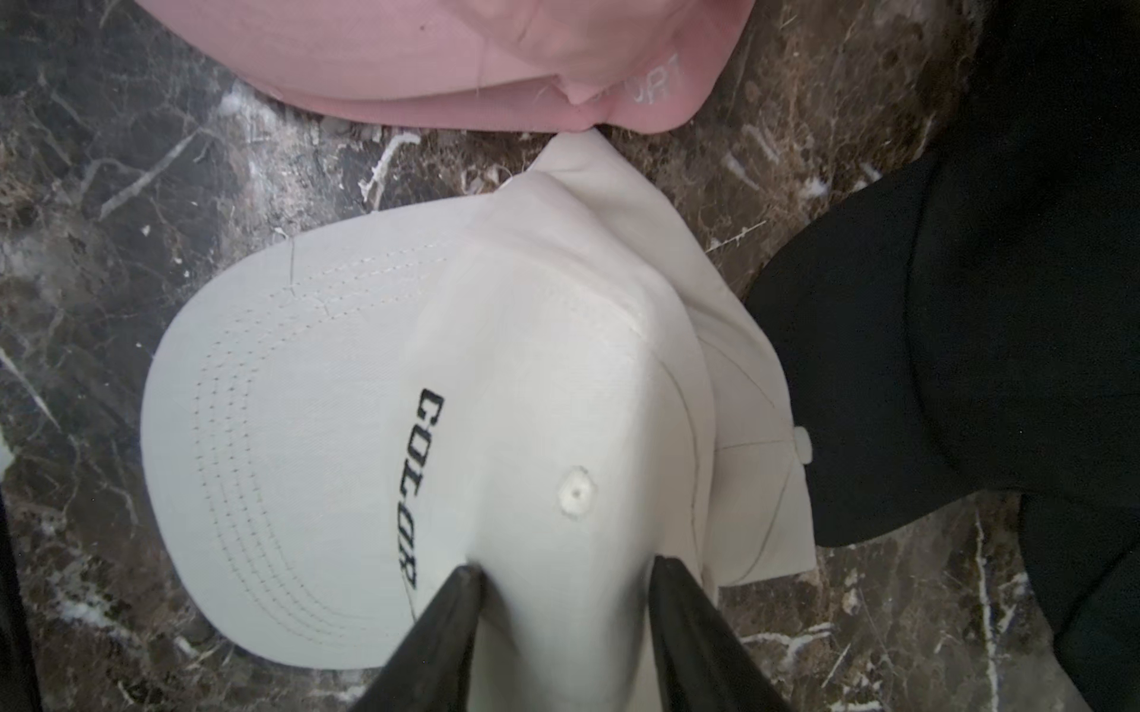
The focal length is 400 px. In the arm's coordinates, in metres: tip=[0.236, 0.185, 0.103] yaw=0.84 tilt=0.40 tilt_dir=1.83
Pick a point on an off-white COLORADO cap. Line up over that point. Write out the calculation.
Off-white COLORADO cap: pixel (295, 432)
Spot straight below the gripper: (570, 581)
Offset right in the image ~ -0.088 m
Offset up in the image ~ 0.015 m
Image right, in the arm's axes = (cos(yaw), sin(yaw)) = (cos(0.84), sin(0.84)) = (0.667, 0.745)
Image up, in the arm's axes = (-sin(yaw), cos(yaw)) = (-0.745, 0.667)
Move = offset right * image right + offset up * image up = -0.088 * (0.667, 0.745) + 0.015 * (-0.745, 0.667) = (-0.070, -0.056) m
New position = tip + move = (0.236, 0.185) + (-0.070, -0.056) = (0.166, 0.129) m
Length of the move = sqrt((-0.070)**2 + (-0.056)**2) = 0.090 m
Lined up already (within 0.02 m)? 0.090 >= 0.02, so no
